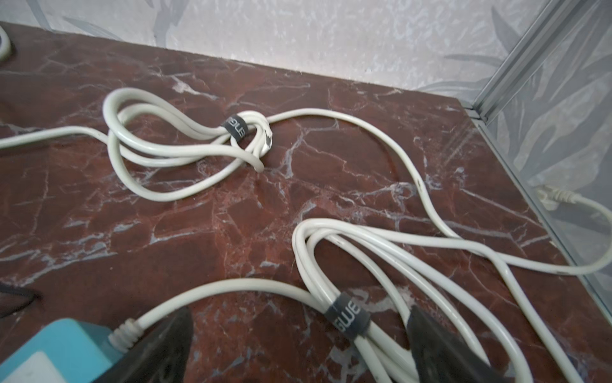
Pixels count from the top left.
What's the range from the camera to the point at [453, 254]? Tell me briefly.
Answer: 7.6 in, roughly.
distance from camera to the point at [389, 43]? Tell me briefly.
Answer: Roughly 14.4 in from the viewpoint.
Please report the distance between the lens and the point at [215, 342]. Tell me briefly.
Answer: The point at [215, 342] sits about 5.4 in away.
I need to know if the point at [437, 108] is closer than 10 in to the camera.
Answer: No.
